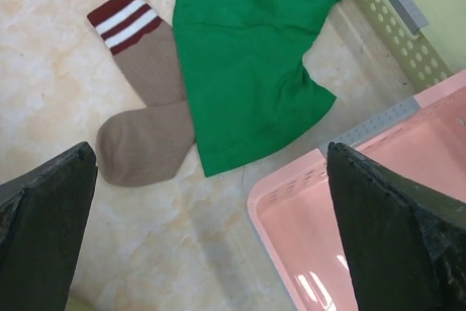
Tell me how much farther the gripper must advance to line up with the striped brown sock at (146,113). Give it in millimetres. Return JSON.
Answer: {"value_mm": 175}
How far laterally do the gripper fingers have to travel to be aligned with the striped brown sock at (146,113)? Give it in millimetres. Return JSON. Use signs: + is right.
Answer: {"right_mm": -69}
